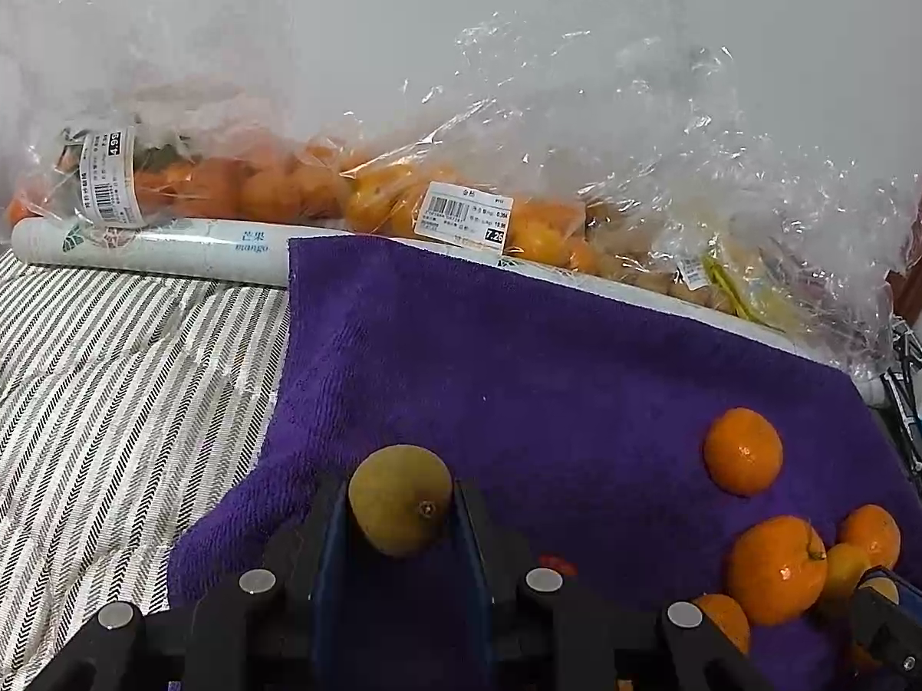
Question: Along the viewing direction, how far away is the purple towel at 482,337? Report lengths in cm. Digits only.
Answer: 20.3

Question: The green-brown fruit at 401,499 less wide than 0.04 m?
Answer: Yes

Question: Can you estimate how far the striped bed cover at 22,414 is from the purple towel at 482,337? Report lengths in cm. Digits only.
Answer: 21.0

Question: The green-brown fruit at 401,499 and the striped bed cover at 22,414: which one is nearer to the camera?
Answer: green-brown fruit

